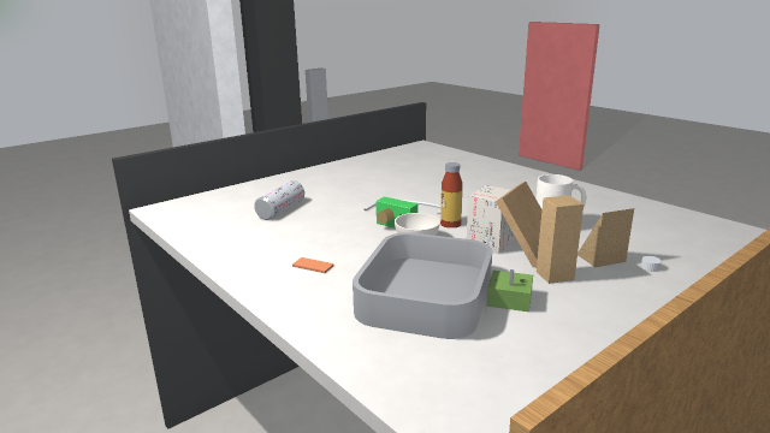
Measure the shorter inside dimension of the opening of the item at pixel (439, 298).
17.7 centimetres
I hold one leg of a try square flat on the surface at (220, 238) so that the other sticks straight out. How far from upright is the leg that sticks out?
0°
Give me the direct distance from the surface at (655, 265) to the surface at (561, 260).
18.4 centimetres
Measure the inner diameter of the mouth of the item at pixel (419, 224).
8.5 centimetres
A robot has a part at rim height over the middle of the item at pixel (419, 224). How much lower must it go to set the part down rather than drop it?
3.9 centimetres
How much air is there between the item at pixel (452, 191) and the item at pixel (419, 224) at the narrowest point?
4.9 centimetres
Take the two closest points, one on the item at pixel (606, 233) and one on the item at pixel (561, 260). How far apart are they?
6.1 centimetres
